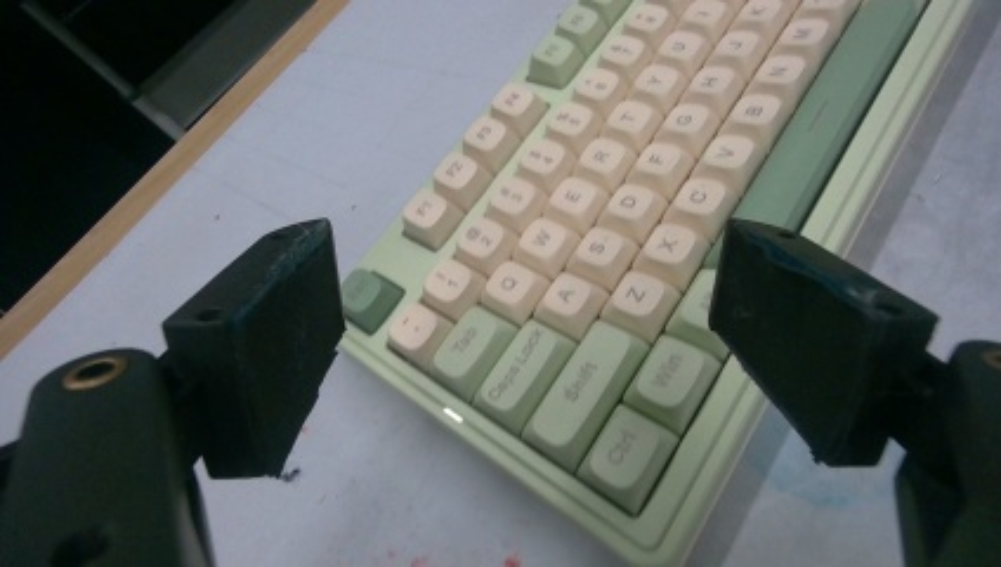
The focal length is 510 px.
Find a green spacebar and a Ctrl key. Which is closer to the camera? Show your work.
Green spacebar: at (803, 157), depth ≈ 15.2 cm
Ctrl key: at (633, 445), depth ≈ 12.8 cm
Depths: 12.8 < 15.2
Closer to the camera: Ctrl key
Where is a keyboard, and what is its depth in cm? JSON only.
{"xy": [690, 112], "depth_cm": 17.4}
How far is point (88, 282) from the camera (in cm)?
32.6
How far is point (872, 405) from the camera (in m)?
0.071
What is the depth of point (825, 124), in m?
0.155
